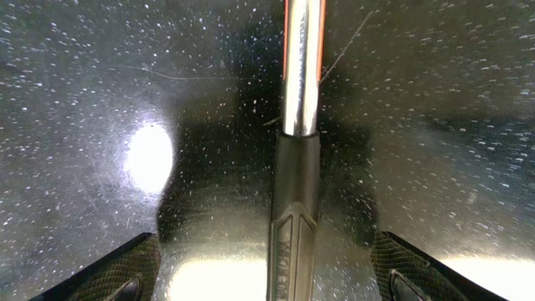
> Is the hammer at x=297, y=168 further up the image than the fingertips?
yes
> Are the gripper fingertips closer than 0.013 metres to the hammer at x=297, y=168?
no
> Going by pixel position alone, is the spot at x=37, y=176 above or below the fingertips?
above
